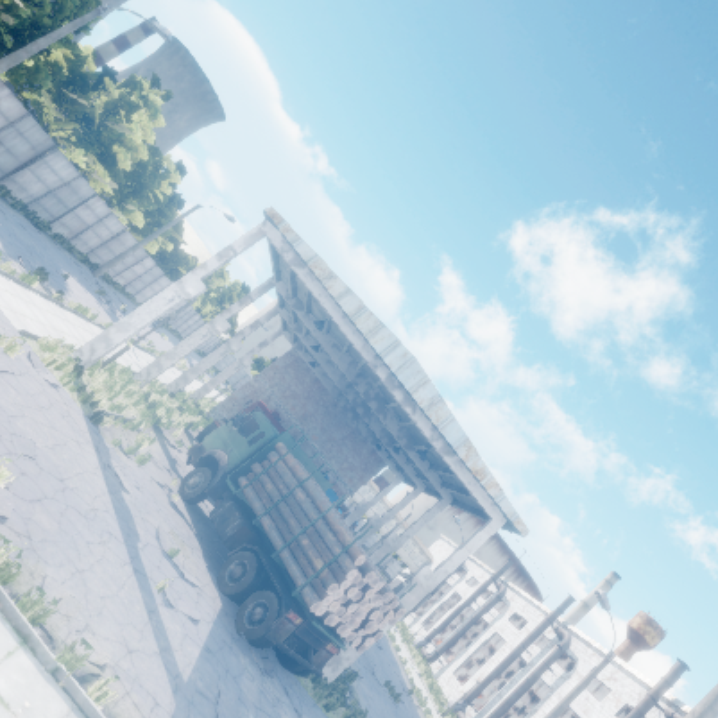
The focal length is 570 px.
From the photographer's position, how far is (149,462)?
18.9m

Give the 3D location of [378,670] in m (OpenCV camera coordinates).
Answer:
(1.08, 15.88, 28.91)

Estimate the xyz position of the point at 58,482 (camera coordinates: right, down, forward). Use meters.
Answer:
(-5.92, 2.47, 11.76)

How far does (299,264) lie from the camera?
20184 mm

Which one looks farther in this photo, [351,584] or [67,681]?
[351,584]

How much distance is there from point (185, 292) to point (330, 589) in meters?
10.9

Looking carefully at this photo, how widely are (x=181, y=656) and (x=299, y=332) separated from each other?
23.1 m

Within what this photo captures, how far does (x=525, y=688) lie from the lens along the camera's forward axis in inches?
1540

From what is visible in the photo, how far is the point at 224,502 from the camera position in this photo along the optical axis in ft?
58.1

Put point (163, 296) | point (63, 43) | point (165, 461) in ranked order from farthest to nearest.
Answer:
point (63, 43) > point (165, 461) > point (163, 296)

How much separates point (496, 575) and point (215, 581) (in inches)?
1877

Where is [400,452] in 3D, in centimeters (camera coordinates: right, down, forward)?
(245, 536, 3264)

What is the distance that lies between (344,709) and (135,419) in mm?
11153

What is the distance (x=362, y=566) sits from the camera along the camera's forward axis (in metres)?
14.6

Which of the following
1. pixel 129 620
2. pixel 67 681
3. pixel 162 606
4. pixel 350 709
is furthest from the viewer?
pixel 350 709

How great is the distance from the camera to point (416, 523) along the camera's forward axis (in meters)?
26.3

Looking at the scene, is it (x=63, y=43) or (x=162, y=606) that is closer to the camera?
(x=162, y=606)

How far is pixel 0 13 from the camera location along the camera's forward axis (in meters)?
24.8

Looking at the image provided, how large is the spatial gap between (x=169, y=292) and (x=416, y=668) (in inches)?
1480

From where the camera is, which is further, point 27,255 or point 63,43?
point 63,43

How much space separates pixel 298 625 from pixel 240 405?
2619 cm

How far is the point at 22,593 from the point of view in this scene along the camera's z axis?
8158 mm

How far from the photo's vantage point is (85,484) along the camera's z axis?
42.3 feet
